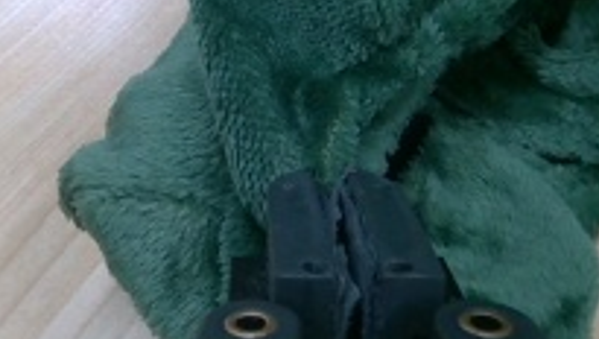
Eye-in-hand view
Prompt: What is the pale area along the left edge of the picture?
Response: It is a light surface with a wood-grain look.

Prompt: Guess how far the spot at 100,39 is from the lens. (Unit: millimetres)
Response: 206 millimetres

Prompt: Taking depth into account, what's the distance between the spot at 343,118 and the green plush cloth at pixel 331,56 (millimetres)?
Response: 11 millimetres

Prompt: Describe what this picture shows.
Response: A dark green, fluffy piece of fabric lies bunched up in folds on a pale wood-grain surface. A black two-fingered gripper reaches in from the bottom edge, with its fingertips at the fabric.

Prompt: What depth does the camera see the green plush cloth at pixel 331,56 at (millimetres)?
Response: 108 millimetres

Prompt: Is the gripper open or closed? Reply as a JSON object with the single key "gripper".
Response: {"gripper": "closed"}

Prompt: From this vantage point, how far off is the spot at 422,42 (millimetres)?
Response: 111 millimetres

